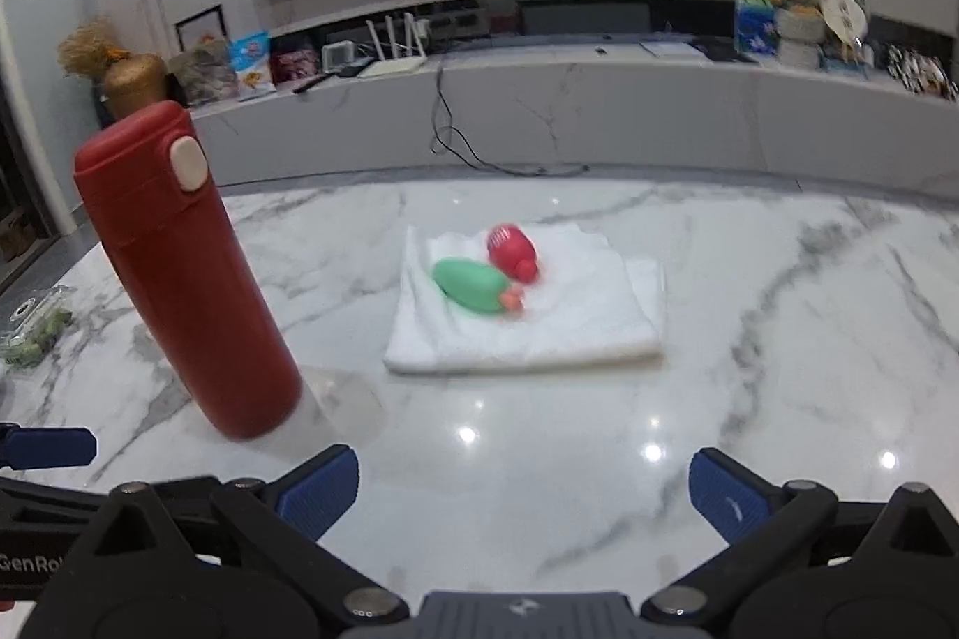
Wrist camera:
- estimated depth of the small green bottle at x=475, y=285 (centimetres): 30.3
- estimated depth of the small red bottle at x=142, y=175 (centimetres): 16.3
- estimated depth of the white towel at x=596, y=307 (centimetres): 29.9
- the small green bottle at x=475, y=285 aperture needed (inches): 1.1
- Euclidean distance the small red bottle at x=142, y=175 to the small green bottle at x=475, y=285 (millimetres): 192
